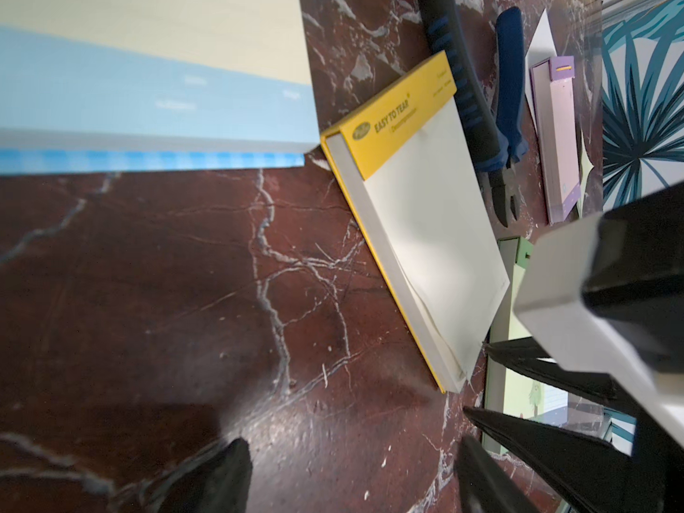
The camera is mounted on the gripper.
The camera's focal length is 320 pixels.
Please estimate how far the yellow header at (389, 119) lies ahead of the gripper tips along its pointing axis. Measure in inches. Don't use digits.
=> three inches
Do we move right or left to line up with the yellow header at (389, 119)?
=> right
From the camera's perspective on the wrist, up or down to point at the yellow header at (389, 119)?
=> up
